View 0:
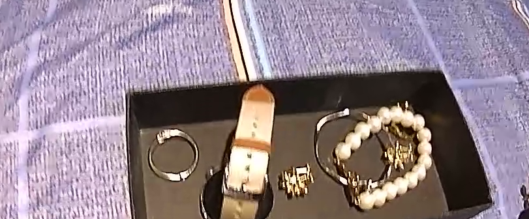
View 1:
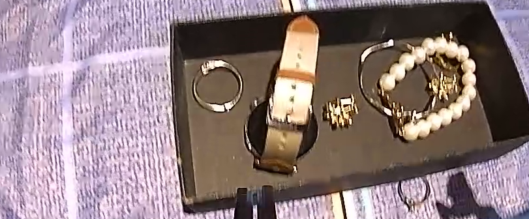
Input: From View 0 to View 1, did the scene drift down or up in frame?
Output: Up.
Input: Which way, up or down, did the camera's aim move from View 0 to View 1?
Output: Down.
